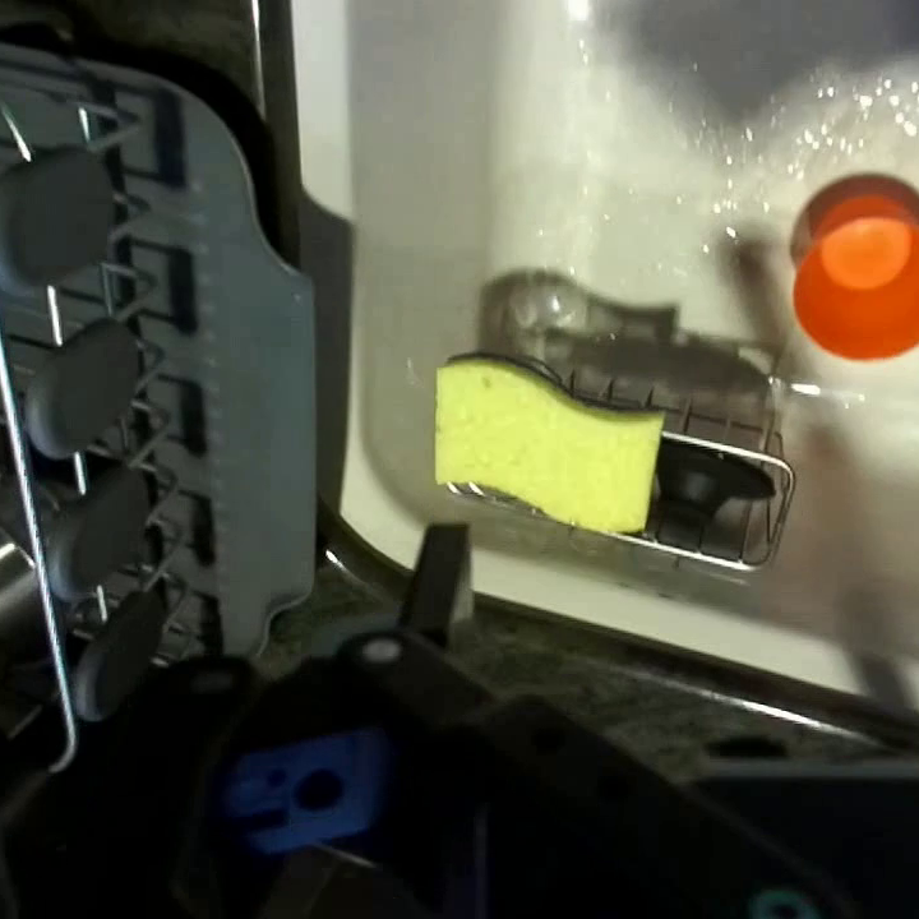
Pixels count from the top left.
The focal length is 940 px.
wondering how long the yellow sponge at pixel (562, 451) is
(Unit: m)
0.114 m.
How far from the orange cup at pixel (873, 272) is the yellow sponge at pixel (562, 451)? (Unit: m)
0.199 m.
